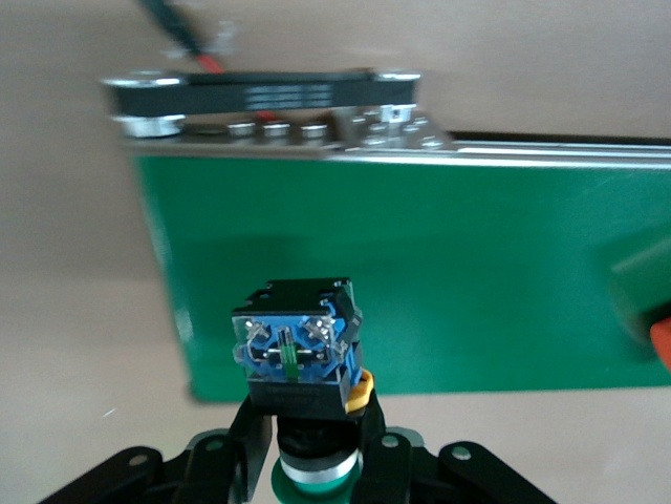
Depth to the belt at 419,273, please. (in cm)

Maybe 19.5 centimeters.

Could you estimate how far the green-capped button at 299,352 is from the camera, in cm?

It's 12.1 centimeters away.

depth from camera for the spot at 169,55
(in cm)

About 19.7 centimeters from the camera.

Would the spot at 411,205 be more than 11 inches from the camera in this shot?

No.

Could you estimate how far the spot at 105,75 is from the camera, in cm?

It's roughly 20.0 centimeters from the lens.

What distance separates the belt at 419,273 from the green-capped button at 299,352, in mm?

Just about 92 millimeters.

